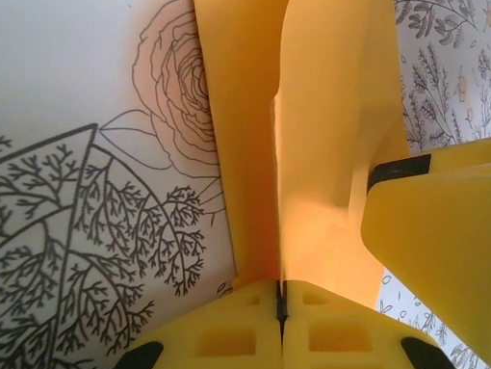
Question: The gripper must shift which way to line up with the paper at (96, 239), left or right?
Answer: left

